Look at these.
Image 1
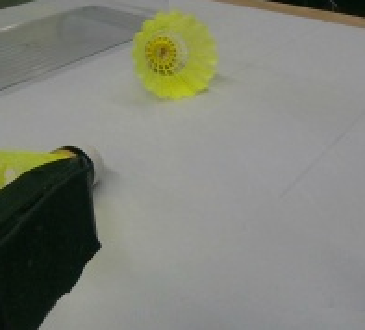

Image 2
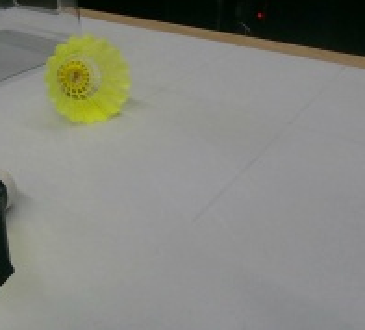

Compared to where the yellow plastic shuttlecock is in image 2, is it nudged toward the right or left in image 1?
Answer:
right
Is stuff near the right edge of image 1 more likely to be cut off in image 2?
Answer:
no
